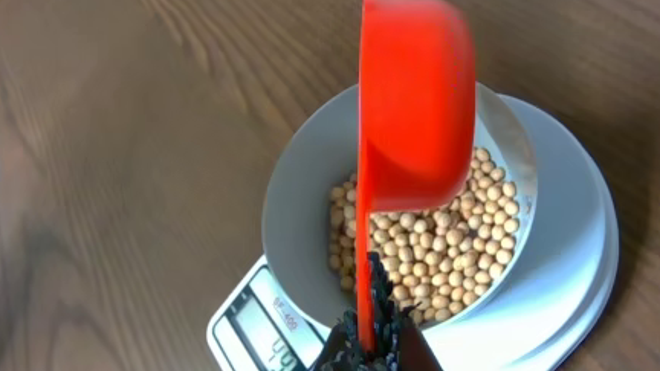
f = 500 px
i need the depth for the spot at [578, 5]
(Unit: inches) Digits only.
11.4
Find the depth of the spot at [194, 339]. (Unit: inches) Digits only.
12.8
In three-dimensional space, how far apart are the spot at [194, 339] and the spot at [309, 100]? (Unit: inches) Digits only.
7.1
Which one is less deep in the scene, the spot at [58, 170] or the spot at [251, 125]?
spot at [251, 125]
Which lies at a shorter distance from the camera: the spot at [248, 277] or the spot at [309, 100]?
spot at [248, 277]
